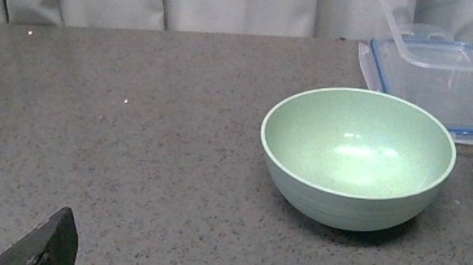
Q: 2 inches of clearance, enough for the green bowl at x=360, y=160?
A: no
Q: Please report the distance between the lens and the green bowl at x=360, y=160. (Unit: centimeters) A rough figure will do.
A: 42 centimeters, roughly.
